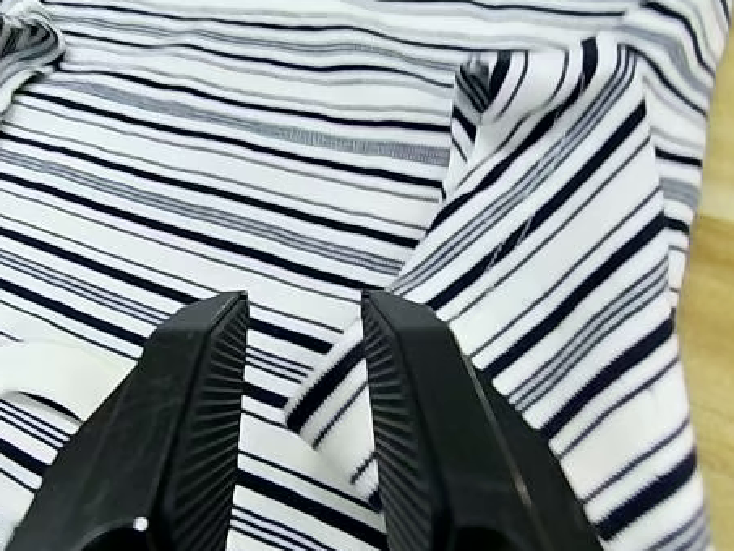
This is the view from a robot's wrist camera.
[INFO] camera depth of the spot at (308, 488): 12.5 centimeters.
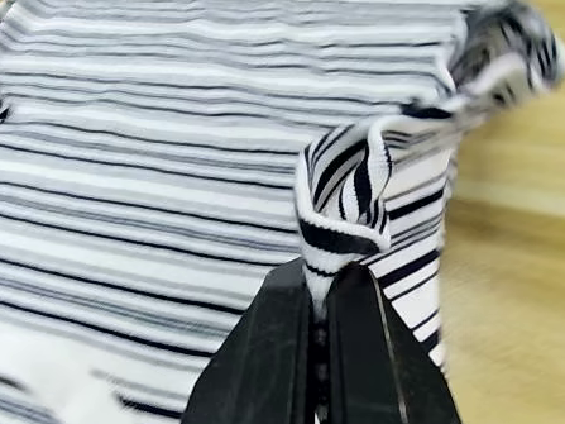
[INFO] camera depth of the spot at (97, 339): 15.2 centimeters.
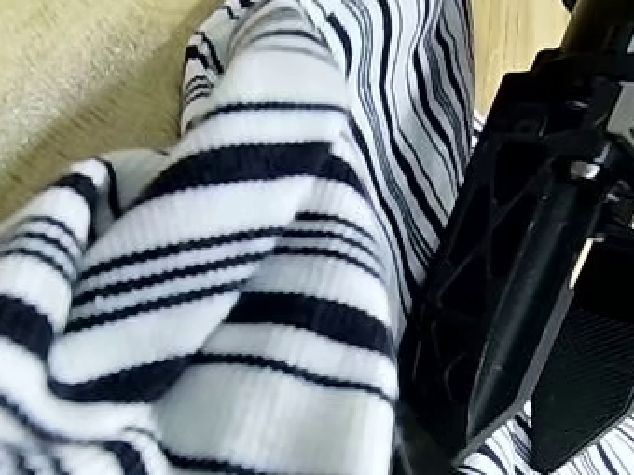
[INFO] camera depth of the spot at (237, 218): 6.4 centimeters.
